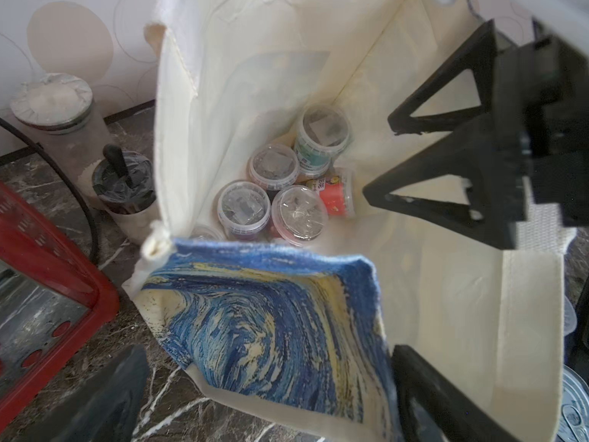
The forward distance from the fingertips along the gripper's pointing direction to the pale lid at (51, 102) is 7.9 in.
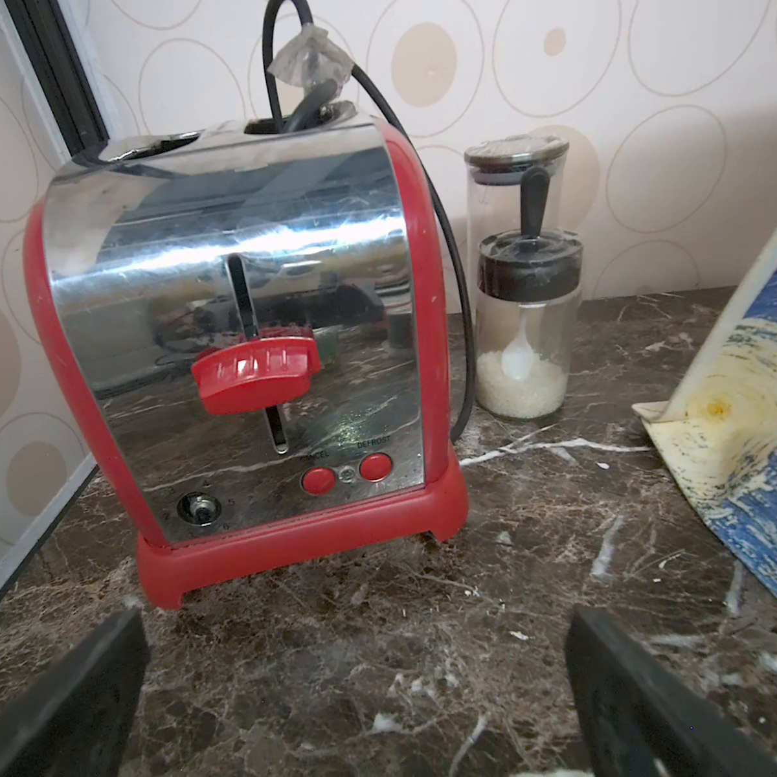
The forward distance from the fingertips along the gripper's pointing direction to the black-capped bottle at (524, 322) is 7.8 in.
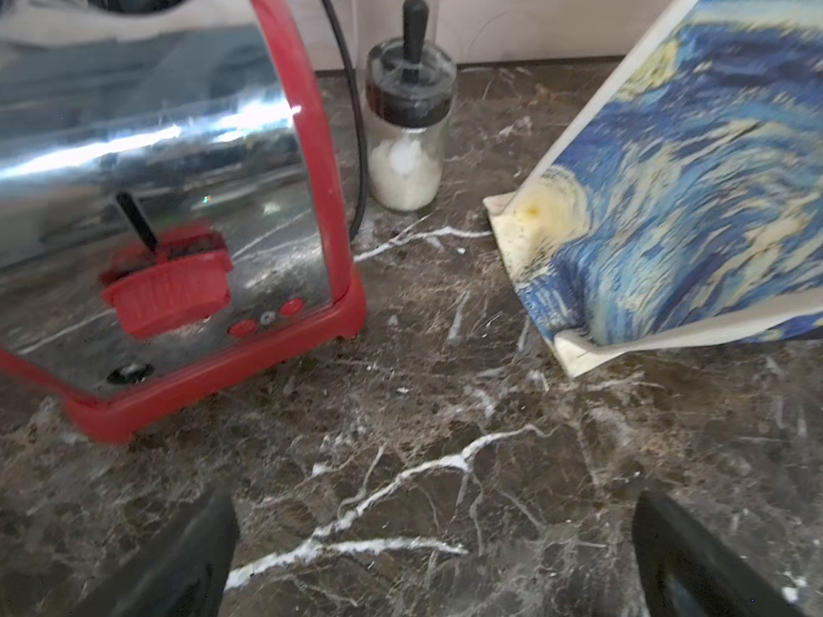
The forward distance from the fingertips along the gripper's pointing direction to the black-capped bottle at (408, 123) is 9.2 in.
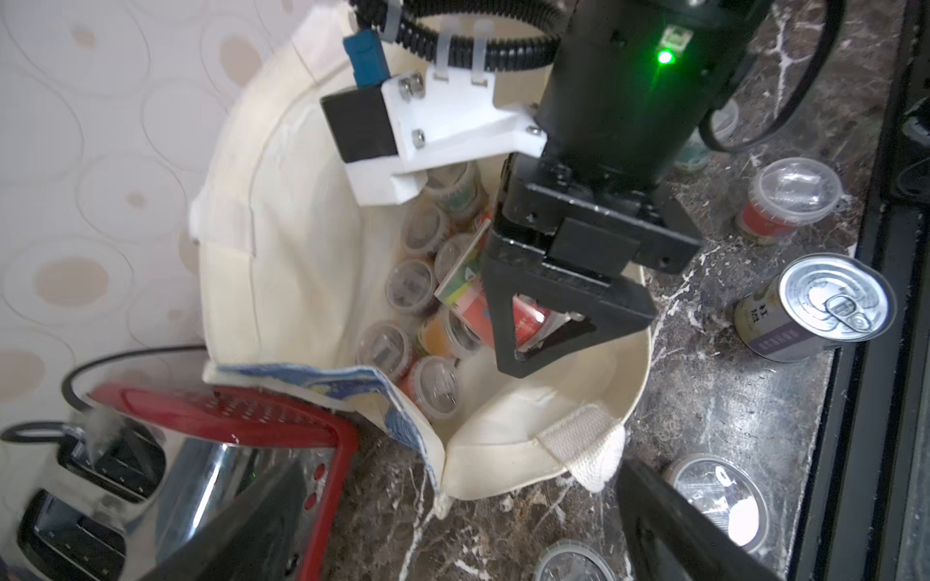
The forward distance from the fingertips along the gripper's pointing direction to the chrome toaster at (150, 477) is 4.4 in.
